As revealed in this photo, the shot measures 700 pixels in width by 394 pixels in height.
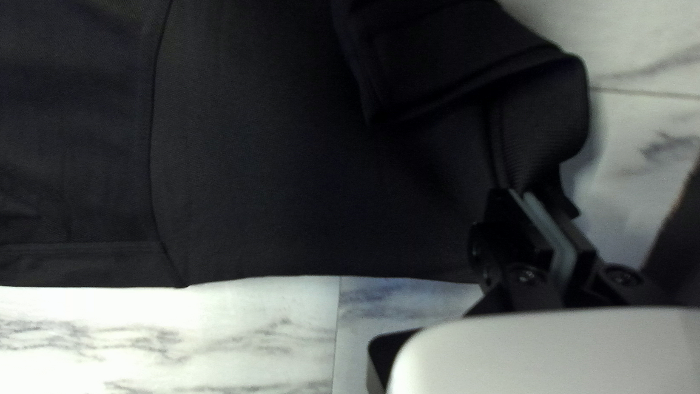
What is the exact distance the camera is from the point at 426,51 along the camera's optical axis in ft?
0.600

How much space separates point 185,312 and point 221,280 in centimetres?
3.9

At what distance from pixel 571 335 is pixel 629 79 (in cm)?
16.2

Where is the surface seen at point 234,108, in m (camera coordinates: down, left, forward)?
(-0.042, 0.054, 0.212)

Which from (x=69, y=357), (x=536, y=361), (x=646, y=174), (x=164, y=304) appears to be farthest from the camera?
(x=69, y=357)

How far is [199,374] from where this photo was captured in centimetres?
30.3

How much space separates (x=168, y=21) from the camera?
0.200 meters

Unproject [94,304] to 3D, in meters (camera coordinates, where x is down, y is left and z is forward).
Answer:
(0.068, 0.162, 0.279)

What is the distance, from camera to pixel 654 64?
0.190m

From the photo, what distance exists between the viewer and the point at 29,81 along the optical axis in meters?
0.214

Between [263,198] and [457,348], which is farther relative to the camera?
[263,198]

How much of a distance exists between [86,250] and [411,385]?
0.250 metres

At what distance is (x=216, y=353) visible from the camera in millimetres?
293

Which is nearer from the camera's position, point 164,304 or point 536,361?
point 536,361

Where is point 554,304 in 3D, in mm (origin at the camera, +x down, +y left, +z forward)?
(24, -45, 100)

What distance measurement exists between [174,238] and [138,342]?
95 millimetres

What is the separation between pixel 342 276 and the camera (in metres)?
0.255

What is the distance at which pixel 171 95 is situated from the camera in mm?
215

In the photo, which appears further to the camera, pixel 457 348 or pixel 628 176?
pixel 628 176

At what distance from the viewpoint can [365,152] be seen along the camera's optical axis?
21.7cm

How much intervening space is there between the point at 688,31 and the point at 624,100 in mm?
32

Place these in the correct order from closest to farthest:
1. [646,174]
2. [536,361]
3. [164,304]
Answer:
1. [536,361]
2. [646,174]
3. [164,304]

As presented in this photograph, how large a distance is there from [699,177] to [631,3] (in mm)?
90
